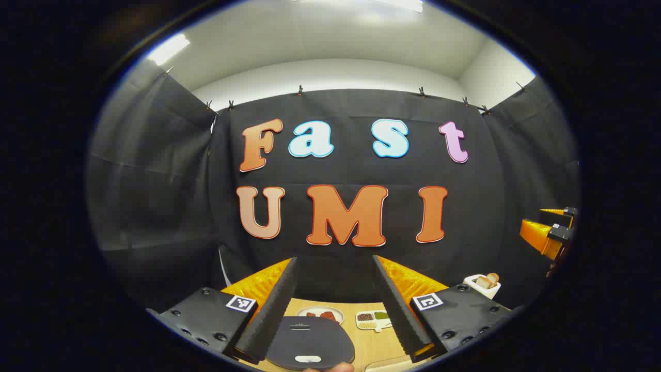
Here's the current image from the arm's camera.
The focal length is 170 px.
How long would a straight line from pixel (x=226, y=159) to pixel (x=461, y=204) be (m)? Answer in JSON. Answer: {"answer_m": 1.381}
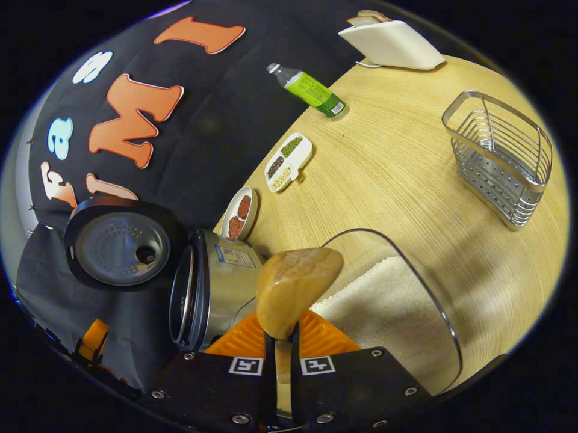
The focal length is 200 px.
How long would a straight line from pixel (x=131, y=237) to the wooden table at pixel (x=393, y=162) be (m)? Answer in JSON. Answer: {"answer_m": 0.448}
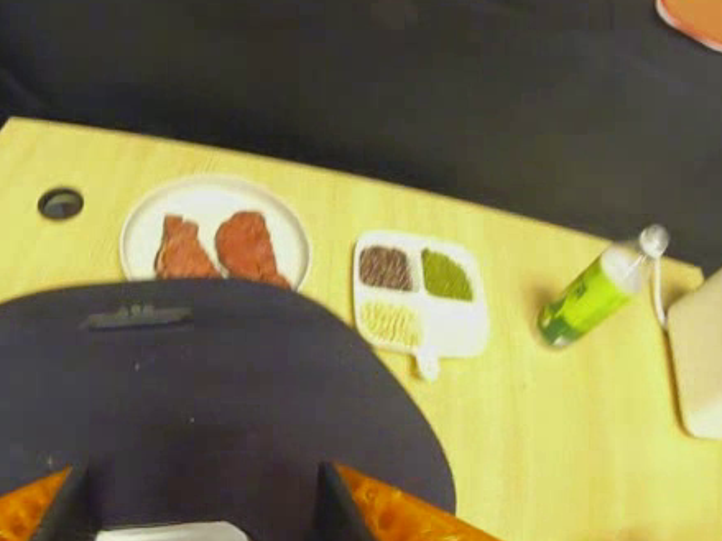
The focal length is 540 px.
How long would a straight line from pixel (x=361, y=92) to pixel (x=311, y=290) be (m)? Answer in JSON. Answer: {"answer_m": 0.262}
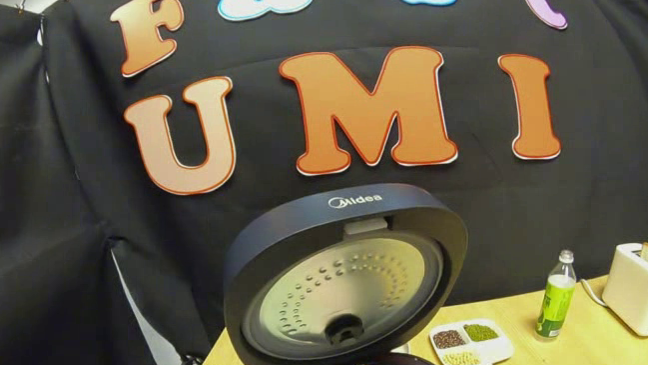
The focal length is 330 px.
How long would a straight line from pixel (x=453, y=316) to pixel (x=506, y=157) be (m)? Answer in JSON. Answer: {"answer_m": 0.417}
